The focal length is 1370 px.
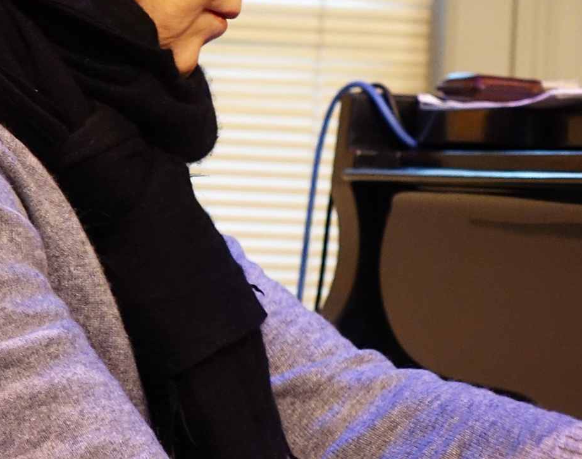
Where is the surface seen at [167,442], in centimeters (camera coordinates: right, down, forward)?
(-10, 17, 111)

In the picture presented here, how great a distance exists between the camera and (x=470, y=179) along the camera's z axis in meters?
1.65

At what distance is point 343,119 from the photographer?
1849mm

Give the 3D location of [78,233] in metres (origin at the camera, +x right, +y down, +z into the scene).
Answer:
(-0.16, 0.00, 1.00)

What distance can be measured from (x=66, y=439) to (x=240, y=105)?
225 cm

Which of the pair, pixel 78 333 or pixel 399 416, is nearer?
pixel 78 333

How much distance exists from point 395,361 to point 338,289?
0.12 m

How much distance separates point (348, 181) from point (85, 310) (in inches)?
34.1

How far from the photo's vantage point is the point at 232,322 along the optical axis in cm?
109

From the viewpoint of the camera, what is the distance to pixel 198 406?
108cm

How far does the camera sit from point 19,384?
0.82m

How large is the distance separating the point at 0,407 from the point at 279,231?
88.0 inches

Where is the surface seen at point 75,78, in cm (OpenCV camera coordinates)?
(-16, -11, 104)

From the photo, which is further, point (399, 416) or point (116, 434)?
point (399, 416)

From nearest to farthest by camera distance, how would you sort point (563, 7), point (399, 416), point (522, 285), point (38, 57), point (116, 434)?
point (116, 434) → point (38, 57) → point (399, 416) → point (522, 285) → point (563, 7)

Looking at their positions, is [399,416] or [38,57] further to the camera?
[399,416]

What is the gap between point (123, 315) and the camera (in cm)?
106

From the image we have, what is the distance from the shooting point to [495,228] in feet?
5.23

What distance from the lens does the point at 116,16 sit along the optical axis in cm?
104

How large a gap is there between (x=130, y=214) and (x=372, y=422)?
38 centimetres

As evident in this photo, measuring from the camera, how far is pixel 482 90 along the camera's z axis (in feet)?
6.22

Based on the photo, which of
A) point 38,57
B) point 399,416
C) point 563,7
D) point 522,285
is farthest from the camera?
point 563,7

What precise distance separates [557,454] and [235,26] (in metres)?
1.97
